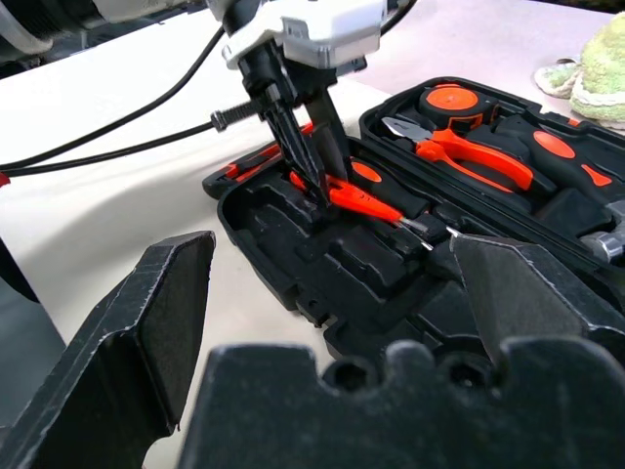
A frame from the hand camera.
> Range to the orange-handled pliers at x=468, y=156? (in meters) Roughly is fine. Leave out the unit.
0.31
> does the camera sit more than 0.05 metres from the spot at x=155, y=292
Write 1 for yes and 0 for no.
1
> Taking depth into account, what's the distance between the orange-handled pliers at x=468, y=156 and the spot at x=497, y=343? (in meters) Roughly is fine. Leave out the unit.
0.26
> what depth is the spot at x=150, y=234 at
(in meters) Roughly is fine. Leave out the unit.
0.30
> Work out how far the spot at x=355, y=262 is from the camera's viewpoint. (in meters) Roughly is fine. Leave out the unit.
0.25
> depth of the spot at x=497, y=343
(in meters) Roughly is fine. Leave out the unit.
0.08
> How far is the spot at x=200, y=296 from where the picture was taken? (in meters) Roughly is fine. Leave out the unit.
0.09
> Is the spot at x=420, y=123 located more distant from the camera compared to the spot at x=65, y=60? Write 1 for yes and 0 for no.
0
